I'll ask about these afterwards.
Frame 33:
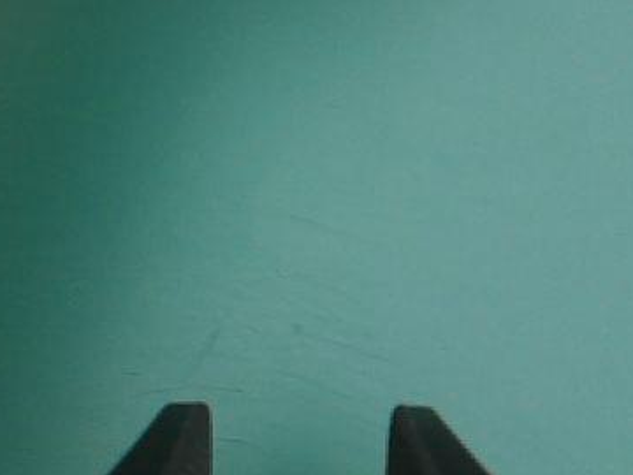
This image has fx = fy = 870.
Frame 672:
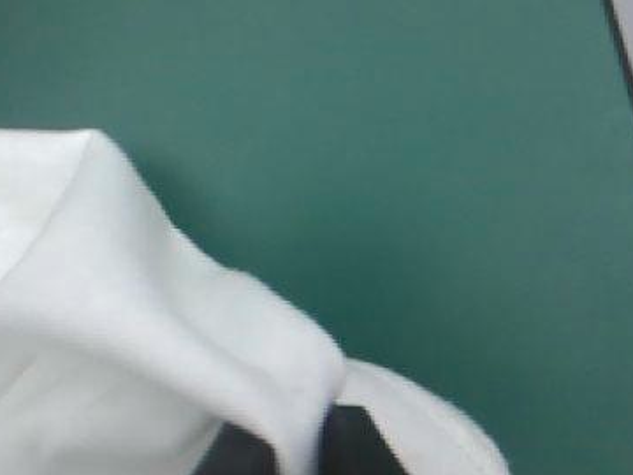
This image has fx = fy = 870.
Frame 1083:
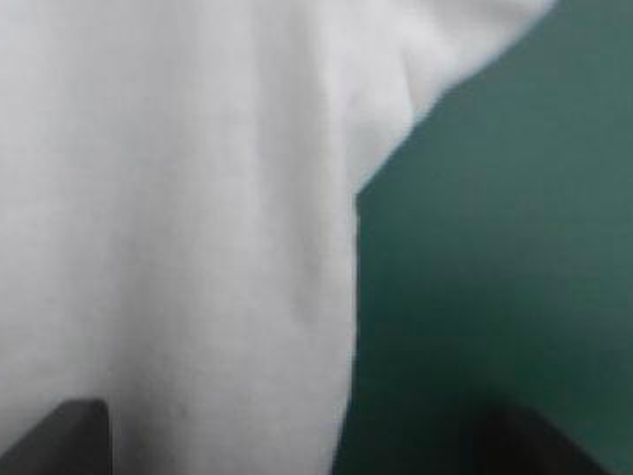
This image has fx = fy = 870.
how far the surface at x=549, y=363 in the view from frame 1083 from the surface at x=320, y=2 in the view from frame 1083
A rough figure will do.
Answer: Approx. 6 cm.
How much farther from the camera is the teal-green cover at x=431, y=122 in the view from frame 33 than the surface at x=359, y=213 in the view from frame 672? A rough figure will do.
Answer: 20 cm.
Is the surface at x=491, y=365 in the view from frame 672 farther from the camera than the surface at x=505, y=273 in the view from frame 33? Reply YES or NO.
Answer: NO.
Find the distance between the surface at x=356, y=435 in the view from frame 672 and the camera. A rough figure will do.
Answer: Approx. 11 cm.
